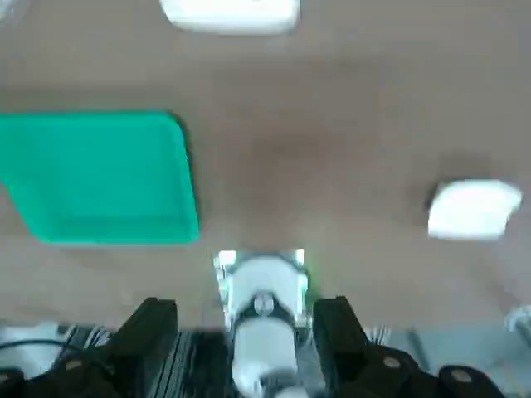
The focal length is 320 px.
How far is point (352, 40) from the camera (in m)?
0.449
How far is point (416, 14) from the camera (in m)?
0.430
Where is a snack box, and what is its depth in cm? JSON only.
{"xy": [473, 207], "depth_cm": 56.4}
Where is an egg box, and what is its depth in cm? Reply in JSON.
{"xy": [230, 12], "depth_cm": 41.5}
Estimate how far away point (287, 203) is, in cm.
60.9
